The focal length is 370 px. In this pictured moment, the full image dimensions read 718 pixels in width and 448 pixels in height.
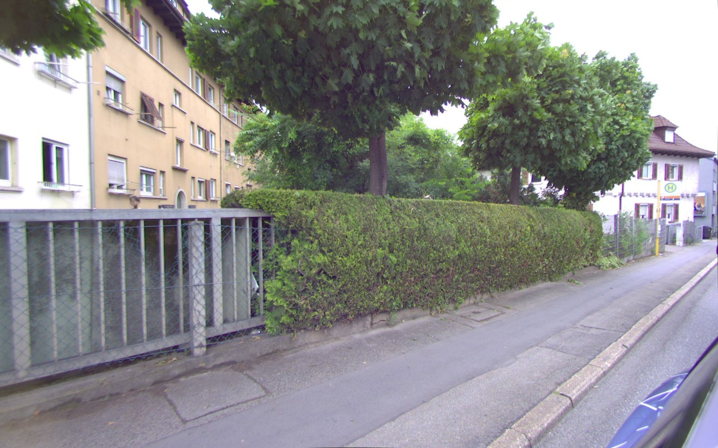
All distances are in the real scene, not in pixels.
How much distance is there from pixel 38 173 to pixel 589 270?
14822 millimetres

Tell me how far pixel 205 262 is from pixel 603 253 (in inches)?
456

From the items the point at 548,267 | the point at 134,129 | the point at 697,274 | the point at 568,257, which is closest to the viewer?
the point at 548,267

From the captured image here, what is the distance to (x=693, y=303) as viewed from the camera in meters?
6.99

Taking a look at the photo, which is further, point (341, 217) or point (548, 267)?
point (548, 267)

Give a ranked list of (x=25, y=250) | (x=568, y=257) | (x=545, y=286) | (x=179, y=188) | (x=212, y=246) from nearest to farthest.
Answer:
1. (x=25, y=250)
2. (x=212, y=246)
3. (x=545, y=286)
4. (x=568, y=257)
5. (x=179, y=188)

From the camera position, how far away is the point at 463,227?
18.2 ft

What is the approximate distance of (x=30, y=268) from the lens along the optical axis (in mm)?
2516

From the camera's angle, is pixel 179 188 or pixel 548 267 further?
pixel 179 188

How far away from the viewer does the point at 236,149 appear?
12.7 metres

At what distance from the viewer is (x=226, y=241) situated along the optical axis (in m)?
3.46

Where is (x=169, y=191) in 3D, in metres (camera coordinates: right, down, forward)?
(-8.76, -1.29, 17.57)

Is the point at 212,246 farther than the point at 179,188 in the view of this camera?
No

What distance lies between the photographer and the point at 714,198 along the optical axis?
41959 millimetres

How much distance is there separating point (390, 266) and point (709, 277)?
461 inches

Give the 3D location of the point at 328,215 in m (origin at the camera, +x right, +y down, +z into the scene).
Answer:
(-0.27, -0.04, 3.90)

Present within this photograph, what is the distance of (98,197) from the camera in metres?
12.3

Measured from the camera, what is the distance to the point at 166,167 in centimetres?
1733

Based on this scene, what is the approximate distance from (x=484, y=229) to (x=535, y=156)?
2288 mm

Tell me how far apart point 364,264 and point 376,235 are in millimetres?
371

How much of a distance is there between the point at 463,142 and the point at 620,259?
790cm

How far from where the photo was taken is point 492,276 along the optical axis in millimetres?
6315

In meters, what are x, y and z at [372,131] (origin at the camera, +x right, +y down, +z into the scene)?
(0.22, -1.04, 4.52)
